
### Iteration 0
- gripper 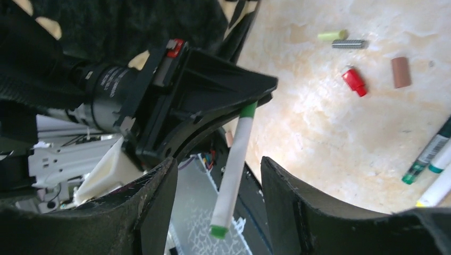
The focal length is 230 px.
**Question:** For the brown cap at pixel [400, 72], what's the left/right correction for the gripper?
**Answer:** Probably 7.2 inches to the right.


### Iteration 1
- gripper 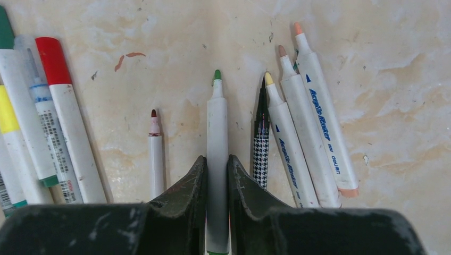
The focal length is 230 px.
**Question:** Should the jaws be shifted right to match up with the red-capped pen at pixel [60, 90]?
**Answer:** no


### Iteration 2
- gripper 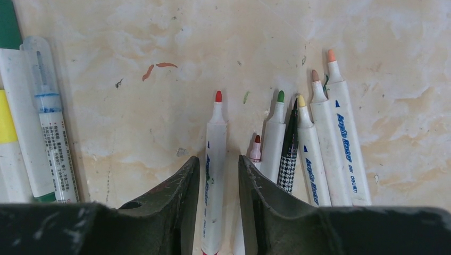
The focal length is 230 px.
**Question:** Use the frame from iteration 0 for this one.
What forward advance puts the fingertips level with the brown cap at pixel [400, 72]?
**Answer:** Roughly 4.4 inches.

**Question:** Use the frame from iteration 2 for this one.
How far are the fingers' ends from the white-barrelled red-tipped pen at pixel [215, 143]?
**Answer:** About 0.5 inches straight-line.

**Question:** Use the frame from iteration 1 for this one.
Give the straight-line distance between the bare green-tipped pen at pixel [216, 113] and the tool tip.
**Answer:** Distance is 1.2 inches.

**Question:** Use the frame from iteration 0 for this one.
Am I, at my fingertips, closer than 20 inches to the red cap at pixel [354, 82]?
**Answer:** yes

